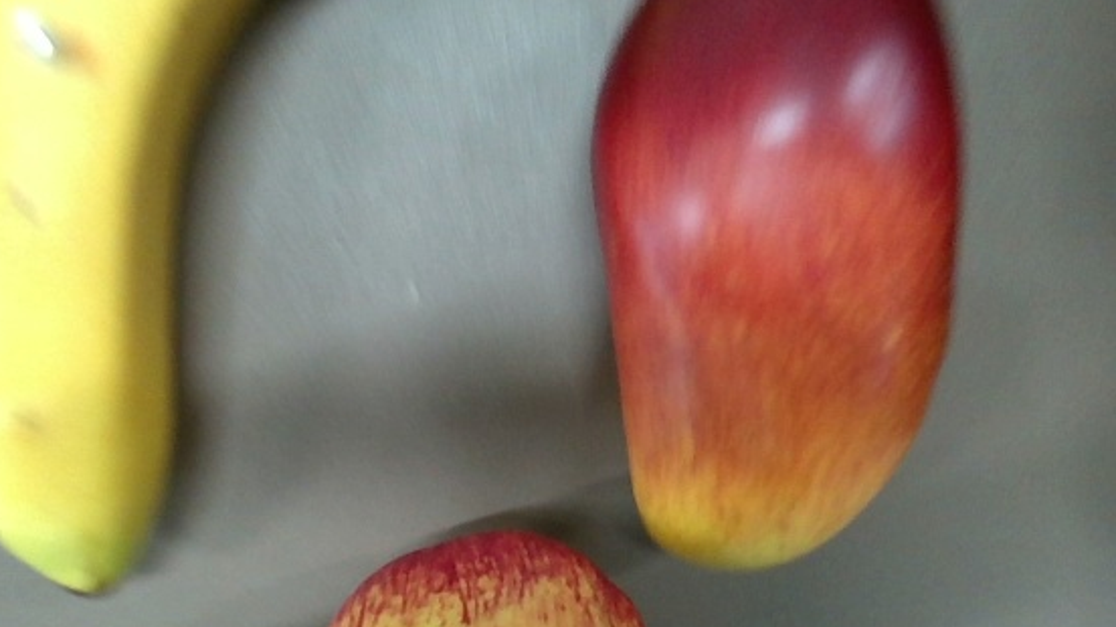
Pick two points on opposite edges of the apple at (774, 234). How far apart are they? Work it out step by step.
Real size ≈ 5.9 cm
Opposite edges: (601, 234), (955, 234)
Apparent size = 955 - 601 = 354 px
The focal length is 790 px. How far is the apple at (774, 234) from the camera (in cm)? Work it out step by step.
Distance = focal length · real size / apparent size = 790 · 5.9 / 354 = 13.2 cm
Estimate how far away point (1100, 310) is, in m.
0.181
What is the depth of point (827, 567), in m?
0.190
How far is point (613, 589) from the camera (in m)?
0.148
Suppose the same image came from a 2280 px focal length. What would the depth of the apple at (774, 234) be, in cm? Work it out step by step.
Distance = focal length · real size / apparent size = 2280 · 5.9 / 354 = 38.0 cm
